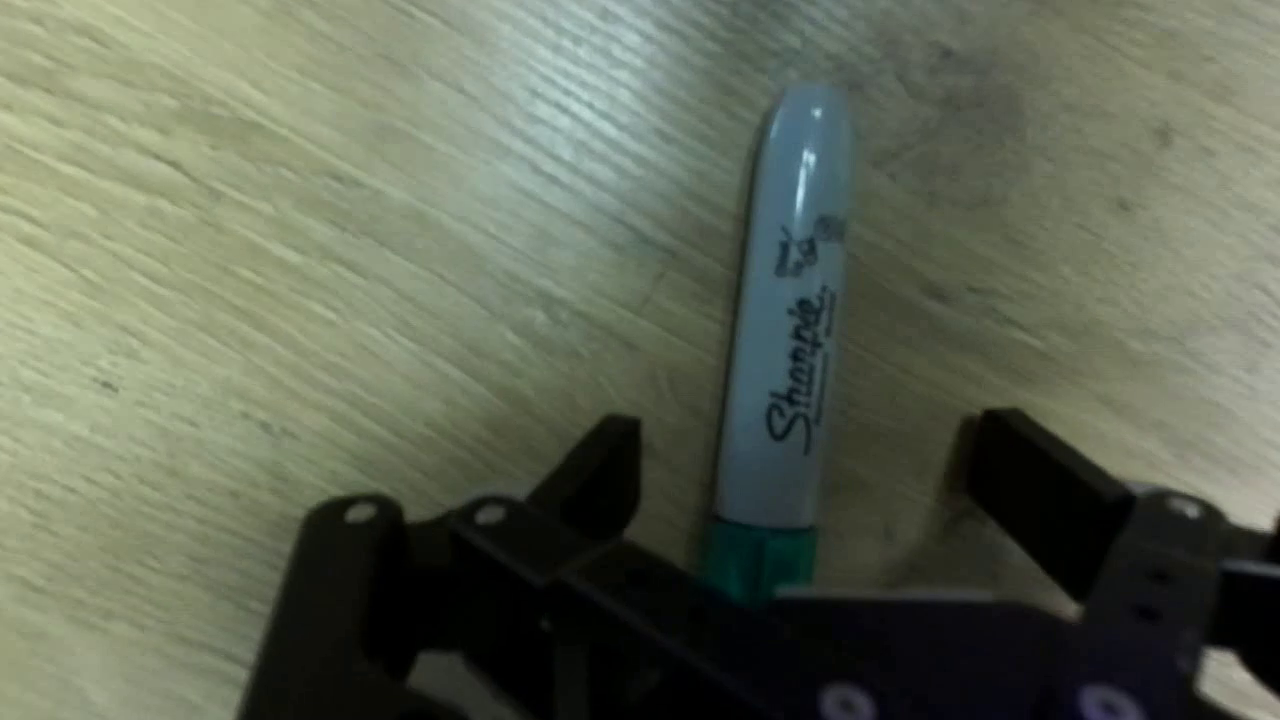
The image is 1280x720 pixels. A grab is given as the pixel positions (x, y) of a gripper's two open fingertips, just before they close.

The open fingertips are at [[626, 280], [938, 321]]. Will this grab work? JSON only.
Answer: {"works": true}

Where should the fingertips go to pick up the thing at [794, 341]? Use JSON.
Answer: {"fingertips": [[679, 324], [880, 344]]}

